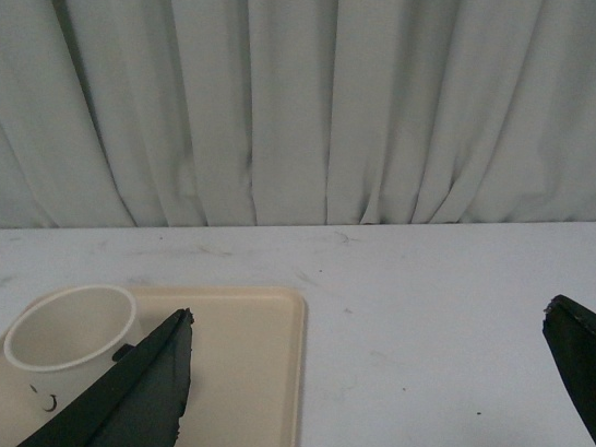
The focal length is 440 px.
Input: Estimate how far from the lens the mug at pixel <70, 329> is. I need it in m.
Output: 0.400 m
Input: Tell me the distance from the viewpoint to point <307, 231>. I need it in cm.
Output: 61.7 cm
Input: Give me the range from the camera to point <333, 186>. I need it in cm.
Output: 57.3 cm
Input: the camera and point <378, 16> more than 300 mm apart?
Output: yes
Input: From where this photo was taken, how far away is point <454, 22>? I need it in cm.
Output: 44.1 cm
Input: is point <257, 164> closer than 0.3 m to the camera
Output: no
